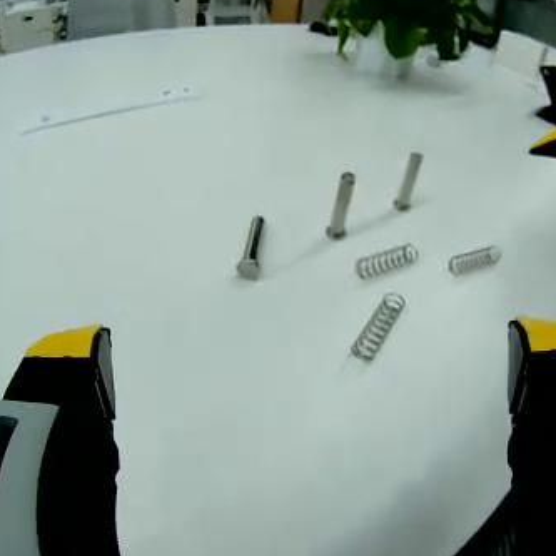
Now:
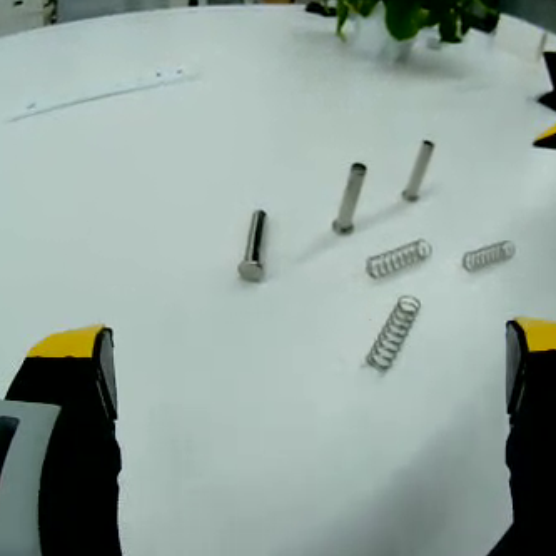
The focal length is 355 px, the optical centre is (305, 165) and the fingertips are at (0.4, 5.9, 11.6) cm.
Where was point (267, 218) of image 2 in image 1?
[265, 223]
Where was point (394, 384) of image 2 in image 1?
[379, 377]
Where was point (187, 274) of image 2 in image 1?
[186, 275]
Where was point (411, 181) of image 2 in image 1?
[402, 191]
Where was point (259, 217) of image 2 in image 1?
[258, 223]
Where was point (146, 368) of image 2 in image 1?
[143, 368]
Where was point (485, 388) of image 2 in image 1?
[470, 382]
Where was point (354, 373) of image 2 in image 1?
[340, 363]
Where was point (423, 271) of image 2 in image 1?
[410, 272]
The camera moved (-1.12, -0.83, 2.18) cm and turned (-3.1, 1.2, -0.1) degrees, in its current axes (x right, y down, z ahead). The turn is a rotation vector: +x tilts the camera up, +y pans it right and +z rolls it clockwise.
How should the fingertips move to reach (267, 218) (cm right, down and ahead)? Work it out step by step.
In image 1: (265, 223)
Lens distortion: too large to triangulate
Depth: about 27.8 cm
Right of the camera = (x - centre x) * depth / focal length = (267 - 305) * 27.8 / 355 = -3.0 cm
Down from the camera = (y - centre y) * depth / focal length = (218 - 165) * 27.8 / 355 = 4.2 cm
From the fingertips = (right, down, depth) - fingertips = (-3.0, 4.2, 27.8) - (0.4, 5.9, 11.6) = (-3.4, -1.7, 16.2) cm
Would the fingertips close on that exact spot? no
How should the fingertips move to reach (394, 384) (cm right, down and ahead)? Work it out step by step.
In image 1: (379, 377)
Lens distortion: too large to triangulate
Depth: about 17.1 cm
Right of the camera: about 5.1 cm
Down from the camera: about 12.7 cm
From the fingertips = (right, down, depth) - fingertips = (5.1, 12.7, 17.1) - (0.4, 5.9, 11.6) = (4.7, 6.8, 5.5) cm
Would the fingertips close on that exact spot? no
